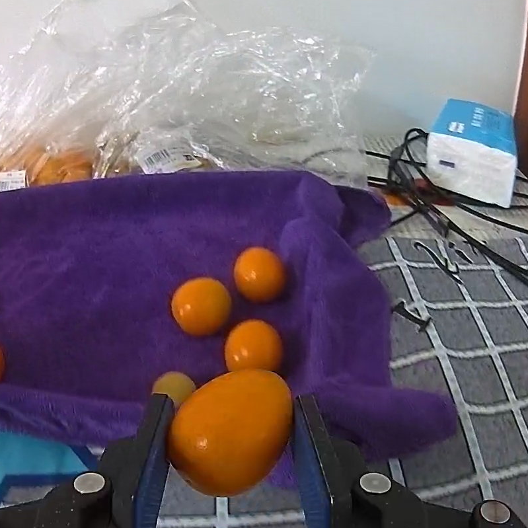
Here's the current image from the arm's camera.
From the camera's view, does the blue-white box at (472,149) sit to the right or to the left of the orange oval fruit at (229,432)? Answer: right
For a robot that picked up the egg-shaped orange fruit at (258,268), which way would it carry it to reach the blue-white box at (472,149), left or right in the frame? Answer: right
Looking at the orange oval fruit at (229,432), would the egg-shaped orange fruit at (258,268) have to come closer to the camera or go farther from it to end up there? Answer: closer
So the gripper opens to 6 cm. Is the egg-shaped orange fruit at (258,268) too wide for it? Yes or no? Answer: no
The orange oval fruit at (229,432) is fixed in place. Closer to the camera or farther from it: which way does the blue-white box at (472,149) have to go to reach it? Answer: closer
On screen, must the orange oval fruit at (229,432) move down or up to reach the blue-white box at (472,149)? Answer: up
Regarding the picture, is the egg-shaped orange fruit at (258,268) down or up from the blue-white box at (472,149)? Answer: down
